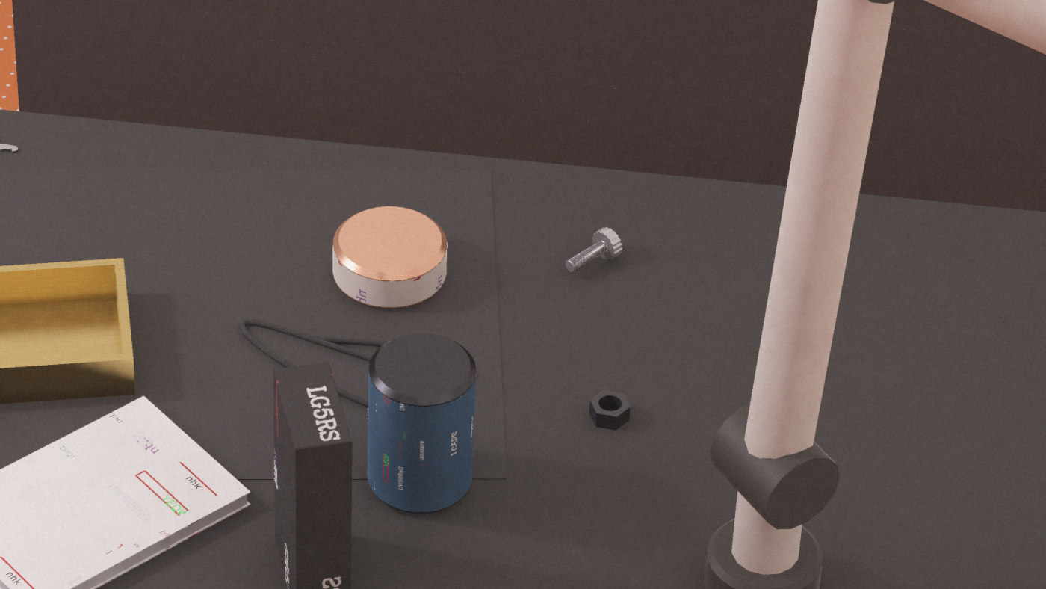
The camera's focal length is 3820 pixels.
depth of the nut at column 610, row 404 - 2.8 m
farther object (pixel column 817, row 138 | the bolt at column 600, row 247) - the bolt at column 600, row 247
the can at column 389, row 257 depth (from camera) - 2.8 m
straight-line distance the can at column 389, row 257 to pixel column 184, row 204 - 0.2 m
sensor-to-pixel column 163, row 489 distance - 2.7 m
larger camera distance pixel column 743, row 429 or pixel column 536, row 181 - pixel column 536, row 181
3D dist pixel column 817, row 138 to the nut at column 610, row 404 - 0.5 m
